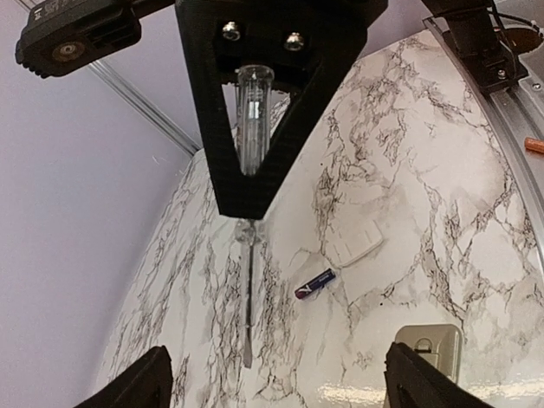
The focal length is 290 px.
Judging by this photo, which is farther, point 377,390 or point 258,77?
point 377,390

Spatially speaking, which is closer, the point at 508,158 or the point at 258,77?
the point at 258,77

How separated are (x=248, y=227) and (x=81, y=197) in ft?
2.184

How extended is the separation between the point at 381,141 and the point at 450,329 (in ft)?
0.805

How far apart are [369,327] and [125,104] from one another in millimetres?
834

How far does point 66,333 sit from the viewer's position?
483 mm

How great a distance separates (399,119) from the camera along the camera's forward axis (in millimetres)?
342

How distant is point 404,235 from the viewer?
24.6 cm

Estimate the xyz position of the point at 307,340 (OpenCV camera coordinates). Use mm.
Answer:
(33, 124, 245)

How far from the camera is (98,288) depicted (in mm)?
573

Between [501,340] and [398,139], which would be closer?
[501,340]

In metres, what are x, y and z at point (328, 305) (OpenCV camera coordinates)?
(0.052, 0.093, 0.255)

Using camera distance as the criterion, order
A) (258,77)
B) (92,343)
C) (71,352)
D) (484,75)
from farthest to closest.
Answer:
(92,343) → (71,352) → (484,75) → (258,77)

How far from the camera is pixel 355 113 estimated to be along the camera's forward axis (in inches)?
16.45

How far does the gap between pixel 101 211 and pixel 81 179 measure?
95mm

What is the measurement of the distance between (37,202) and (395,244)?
0.695m

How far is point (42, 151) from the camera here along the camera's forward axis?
54.6cm

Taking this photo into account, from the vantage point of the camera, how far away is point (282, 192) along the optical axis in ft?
1.370

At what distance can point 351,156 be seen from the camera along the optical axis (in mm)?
364

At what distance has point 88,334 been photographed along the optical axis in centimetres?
51.9

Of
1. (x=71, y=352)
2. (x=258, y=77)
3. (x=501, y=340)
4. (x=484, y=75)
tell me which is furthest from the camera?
(x=71, y=352)

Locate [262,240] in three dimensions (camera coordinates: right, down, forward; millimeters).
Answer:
(-12, 47, 376)

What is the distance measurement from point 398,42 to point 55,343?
932mm
